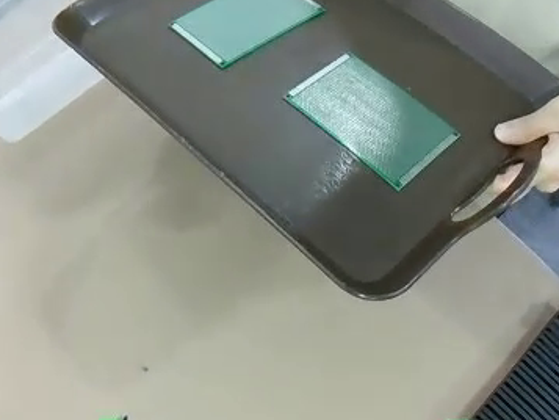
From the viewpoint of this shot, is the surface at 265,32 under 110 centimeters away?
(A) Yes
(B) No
A
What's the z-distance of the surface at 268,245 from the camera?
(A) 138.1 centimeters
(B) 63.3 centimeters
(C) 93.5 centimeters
B
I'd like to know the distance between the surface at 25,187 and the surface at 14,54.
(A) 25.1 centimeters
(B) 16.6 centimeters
A
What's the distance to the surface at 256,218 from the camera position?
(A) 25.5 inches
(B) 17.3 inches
A
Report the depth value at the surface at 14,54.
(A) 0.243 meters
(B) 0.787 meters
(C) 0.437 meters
B
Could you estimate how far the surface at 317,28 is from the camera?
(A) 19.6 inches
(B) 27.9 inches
A
